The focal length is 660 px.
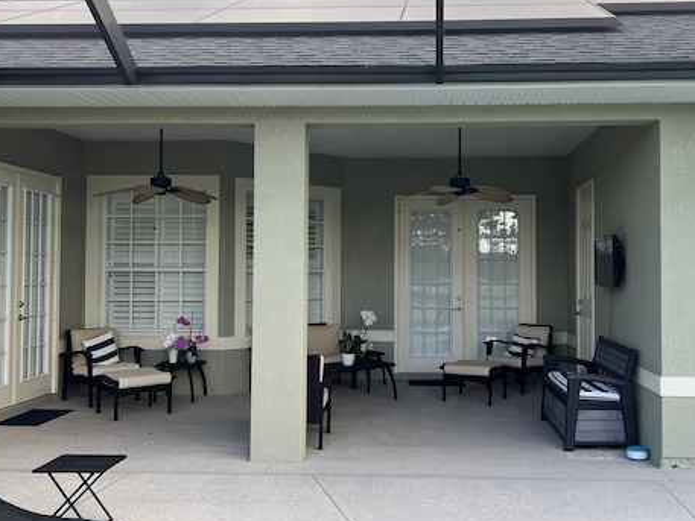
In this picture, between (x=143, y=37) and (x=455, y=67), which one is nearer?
(x=455, y=67)

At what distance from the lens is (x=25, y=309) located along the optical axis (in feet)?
22.5

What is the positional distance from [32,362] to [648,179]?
20.1 feet

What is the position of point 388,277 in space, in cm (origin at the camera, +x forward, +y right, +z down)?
(868, 55, 22)

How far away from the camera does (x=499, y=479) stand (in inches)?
177

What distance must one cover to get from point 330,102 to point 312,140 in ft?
9.35

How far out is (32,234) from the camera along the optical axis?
6.98 m

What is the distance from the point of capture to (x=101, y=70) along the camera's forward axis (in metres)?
4.53

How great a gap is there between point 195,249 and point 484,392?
3731 mm

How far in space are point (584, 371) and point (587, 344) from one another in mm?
355

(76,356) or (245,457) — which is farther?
(76,356)

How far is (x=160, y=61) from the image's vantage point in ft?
15.4

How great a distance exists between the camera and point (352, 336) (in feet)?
27.0

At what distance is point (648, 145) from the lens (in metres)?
4.92

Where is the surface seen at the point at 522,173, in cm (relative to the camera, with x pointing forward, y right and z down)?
(846, 229, -113)

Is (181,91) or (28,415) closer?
(181,91)

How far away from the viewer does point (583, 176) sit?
7.32 metres

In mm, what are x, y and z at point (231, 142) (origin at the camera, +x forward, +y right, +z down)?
(7664, -1311, -1359)

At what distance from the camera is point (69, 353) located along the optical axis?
721 centimetres

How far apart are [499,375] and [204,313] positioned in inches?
132

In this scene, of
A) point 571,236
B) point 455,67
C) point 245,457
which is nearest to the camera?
point 455,67

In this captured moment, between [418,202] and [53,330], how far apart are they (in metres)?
4.54

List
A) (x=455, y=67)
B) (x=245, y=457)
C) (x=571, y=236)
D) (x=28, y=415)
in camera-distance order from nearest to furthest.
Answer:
(x=455, y=67), (x=245, y=457), (x=28, y=415), (x=571, y=236)
